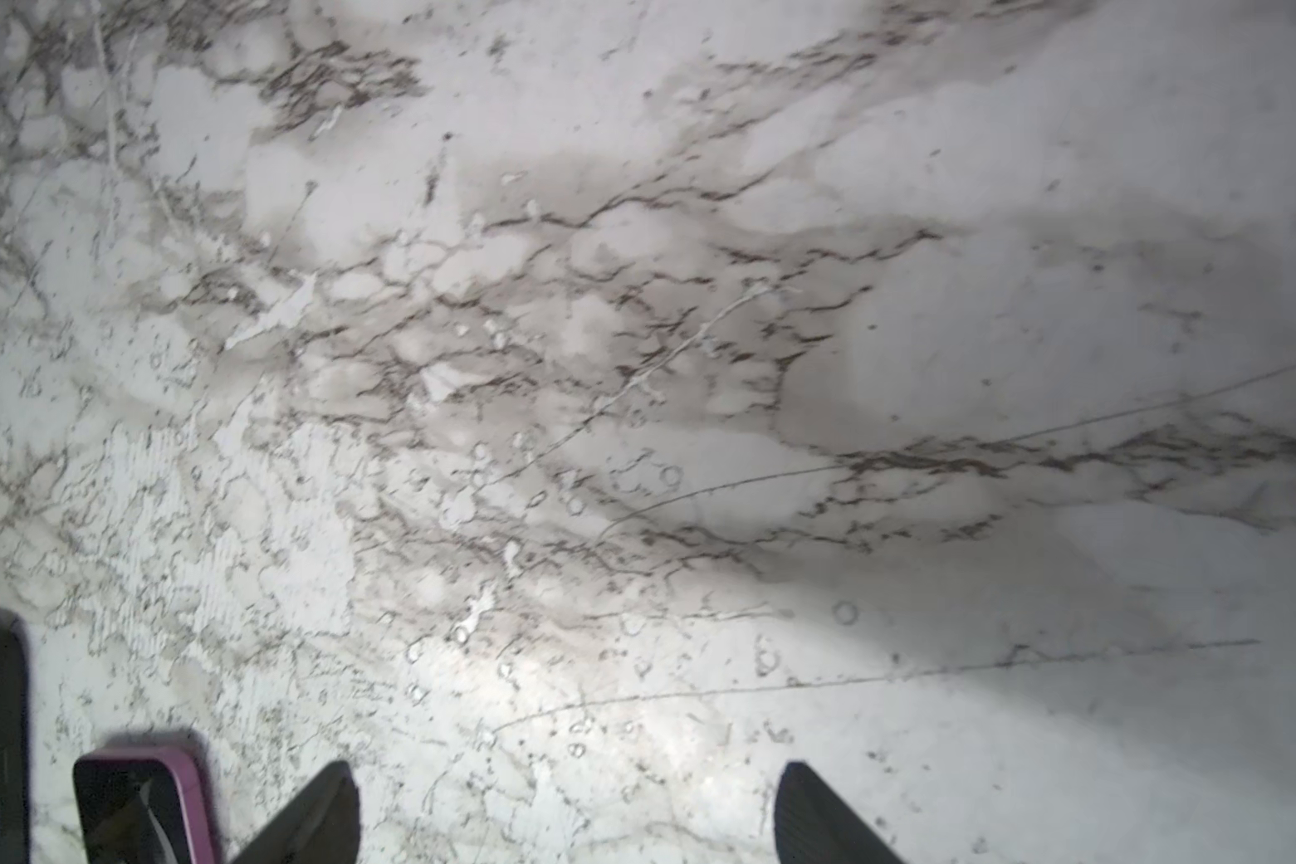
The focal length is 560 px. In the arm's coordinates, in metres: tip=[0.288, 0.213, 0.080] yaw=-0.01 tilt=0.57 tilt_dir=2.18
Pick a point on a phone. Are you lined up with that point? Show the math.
Phone: pixel (140, 790)
Where the gripper would land: (646, 668)
Error right in the picture ≈ -0.201 m
Error up in the picture ≈ -0.066 m
Picture right, in the arm's axes = (cos(yaw), sin(yaw)) = (cos(-0.01), sin(-0.01)) = (1.000, -0.010)
Picture up, in the arm's axes = (-sin(yaw), cos(yaw)) = (0.010, 1.000)
Move = error right × picture right + error up × picture up = -0.201 × (1.000, -0.010) + (-0.066) × (0.010, 1.000) = (-0.202, -0.064) m
New position = tip + move = (0.288, 0.213) + (-0.202, -0.064) = (0.086, 0.149) m
Length of the move = √((-0.202)² + (-0.064)²) = 0.212 m
Lined up (within 0.02 m)? 0.212 ≥ 0.02, so no
